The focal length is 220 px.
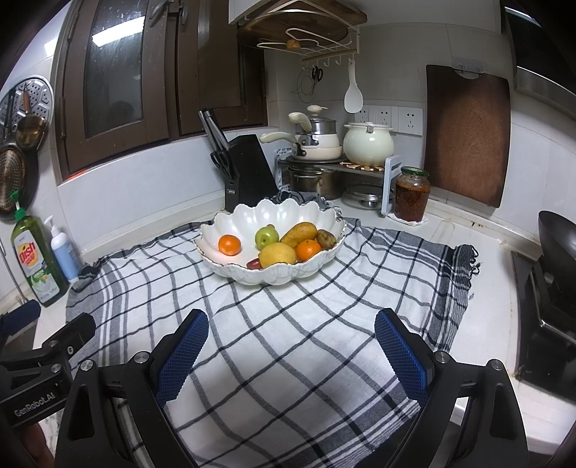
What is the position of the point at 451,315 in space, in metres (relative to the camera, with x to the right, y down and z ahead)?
(0.240, 0.101, 0.257)

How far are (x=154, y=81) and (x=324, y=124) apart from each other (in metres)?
0.545

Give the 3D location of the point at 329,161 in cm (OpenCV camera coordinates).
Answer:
(12.1, -27.5, 66.1)

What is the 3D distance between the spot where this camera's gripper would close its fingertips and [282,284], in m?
0.244

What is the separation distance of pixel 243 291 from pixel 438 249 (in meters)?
0.425

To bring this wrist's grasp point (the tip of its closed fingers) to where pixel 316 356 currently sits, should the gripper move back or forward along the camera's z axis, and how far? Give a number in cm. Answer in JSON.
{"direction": "forward", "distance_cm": 12.0}

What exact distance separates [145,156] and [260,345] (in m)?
0.570

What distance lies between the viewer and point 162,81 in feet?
1.378

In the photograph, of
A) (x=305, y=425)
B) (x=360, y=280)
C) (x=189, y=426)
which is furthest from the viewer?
(x=360, y=280)

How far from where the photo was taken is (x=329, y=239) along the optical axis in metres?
0.374

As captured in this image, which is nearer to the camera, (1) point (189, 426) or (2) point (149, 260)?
(1) point (189, 426)

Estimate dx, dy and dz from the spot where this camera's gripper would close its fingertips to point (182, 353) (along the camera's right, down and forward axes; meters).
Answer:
(-0.047, 0.009, -0.051)

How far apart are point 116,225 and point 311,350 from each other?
1.970ft

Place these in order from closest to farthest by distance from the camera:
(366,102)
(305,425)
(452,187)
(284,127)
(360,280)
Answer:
(305,425), (360,280), (452,187), (366,102), (284,127)

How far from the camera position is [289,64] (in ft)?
2.089

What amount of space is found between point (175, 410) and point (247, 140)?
0.629 metres

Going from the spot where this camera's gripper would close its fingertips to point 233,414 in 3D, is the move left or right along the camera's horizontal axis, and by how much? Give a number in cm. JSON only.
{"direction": "left", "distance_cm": 6.3}

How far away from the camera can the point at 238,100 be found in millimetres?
667

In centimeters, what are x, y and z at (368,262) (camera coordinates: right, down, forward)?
(14.8, 3.0, 40.9)

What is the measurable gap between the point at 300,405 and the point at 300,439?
0.044 meters

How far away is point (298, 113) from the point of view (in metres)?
0.496

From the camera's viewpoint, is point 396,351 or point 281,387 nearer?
point 396,351

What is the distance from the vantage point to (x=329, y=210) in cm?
46.7

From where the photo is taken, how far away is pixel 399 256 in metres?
0.416

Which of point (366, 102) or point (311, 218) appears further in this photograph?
point (366, 102)

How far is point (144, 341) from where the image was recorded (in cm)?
26.0

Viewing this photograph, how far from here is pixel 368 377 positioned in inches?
8.81
